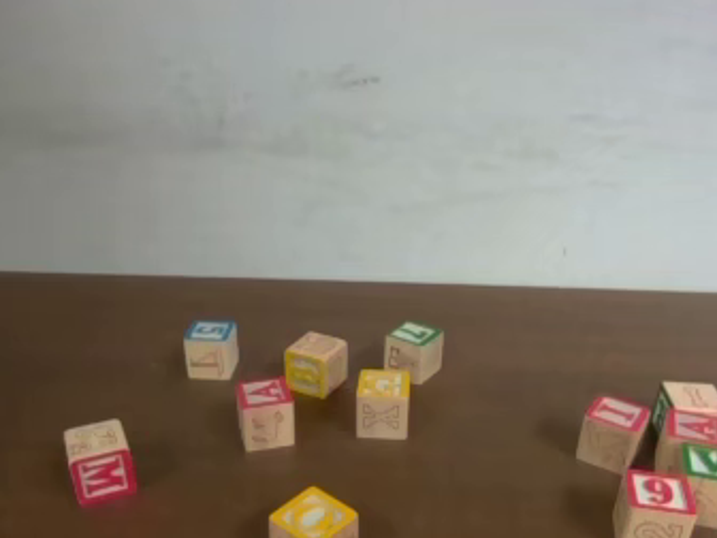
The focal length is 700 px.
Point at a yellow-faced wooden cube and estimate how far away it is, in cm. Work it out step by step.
Position in the image: (319, 353)
Endpoints: (284, 356), (346, 372)
Size in pixels = sqrt((346 - 284)**2 + (372 - 356)**2) = 64 px
True size ~ 4.3 cm
Distance from the camera = focal length * true size / size in pixels = 700 * 4.3 / 64 = 47.0 cm
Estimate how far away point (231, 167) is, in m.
0.590
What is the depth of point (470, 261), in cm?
61.9
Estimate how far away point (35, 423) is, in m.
0.436
